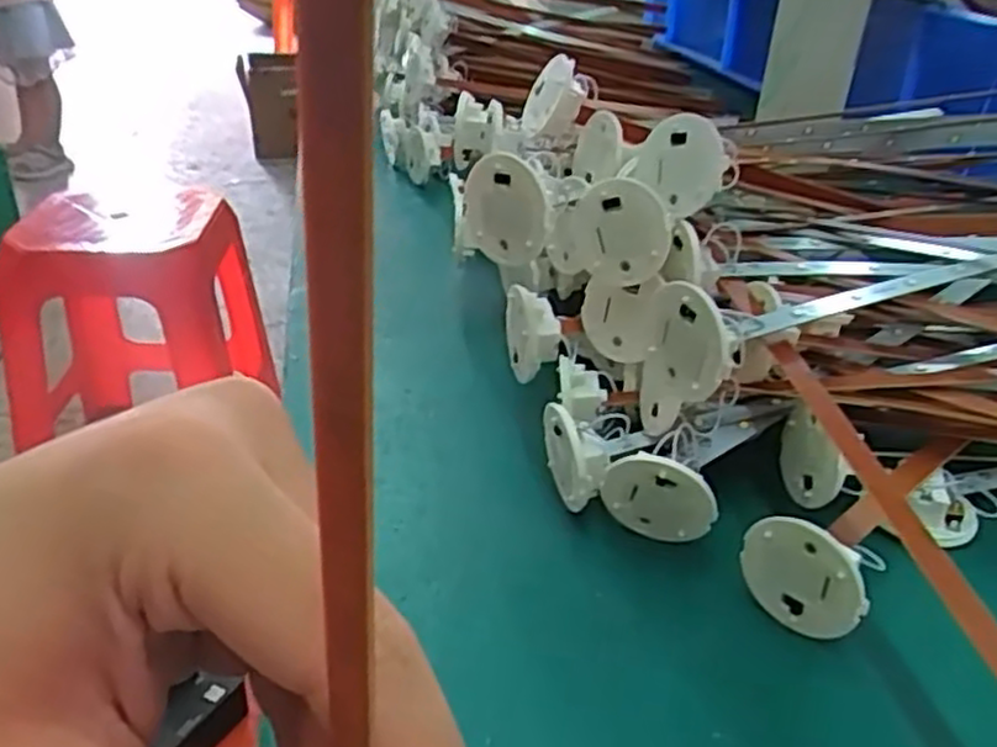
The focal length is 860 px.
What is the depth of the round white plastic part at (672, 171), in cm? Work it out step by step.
Endpoints: (714, 124), (656, 192)
Real size: about 3.4 cm
Size in pixels = sqrt((714 - 656)^2 + (192 - 124)^2) = 89 px
Distance from the camera = focal length * real size / size in pixels = 860 * 3.4 / 89 = 32.9 cm
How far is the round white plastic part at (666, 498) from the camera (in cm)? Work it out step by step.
Endpoints: (600, 497), (715, 497)
Real size: about 3.9 cm
Size in pixels = 715 - 600 = 115 px
Distance from the camera = focal length * real size / size in pixels = 860 * 3.9 / 115 = 29.2 cm
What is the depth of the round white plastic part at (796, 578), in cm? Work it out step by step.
Endpoints: (743, 578), (863, 578)
Real size: about 3.6 cm
Size in pixels = 863 - 743 = 120 px
Distance from the camera = focal length * real size / size in pixels = 860 * 3.6 / 120 = 25.8 cm
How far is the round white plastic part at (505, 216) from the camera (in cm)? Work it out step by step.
Endpoints: (506, 152), (507, 265)
Real size: about 4.0 cm
Size in pixels = sqrt((507 - 506)^2 + (265 - 152)^2) = 113 px
Distance from the camera = focal length * real size / size in pixels = 860 * 4.0 / 113 = 30.4 cm
